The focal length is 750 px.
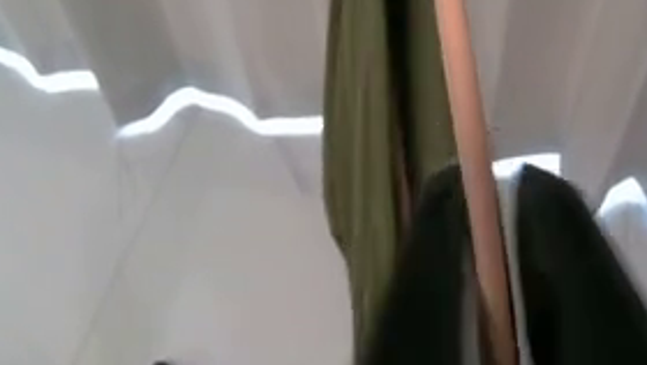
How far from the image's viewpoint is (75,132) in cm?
140.2

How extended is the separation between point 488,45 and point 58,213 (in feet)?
2.513

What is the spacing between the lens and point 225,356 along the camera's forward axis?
45.66 inches

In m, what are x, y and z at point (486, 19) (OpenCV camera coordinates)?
(0.227, -0.226, 1.018)

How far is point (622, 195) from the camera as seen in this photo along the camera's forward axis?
1209mm

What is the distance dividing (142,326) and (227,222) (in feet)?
0.706

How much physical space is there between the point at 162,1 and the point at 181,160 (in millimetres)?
281

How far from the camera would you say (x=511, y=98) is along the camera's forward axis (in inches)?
44.96

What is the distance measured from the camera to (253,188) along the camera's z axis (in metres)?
1.315

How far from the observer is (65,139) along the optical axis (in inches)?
54.93

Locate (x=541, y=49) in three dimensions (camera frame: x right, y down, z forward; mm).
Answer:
(312, -191, 1035)

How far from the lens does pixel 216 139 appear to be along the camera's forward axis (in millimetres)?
1372

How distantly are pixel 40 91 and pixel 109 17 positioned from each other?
0.296 m

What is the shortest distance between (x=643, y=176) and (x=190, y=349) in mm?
773

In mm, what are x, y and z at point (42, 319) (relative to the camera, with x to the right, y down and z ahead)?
(-429, 214, 1218)

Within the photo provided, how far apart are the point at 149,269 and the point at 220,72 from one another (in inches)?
13.87

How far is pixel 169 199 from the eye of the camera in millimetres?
1319

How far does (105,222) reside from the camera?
130.4 cm
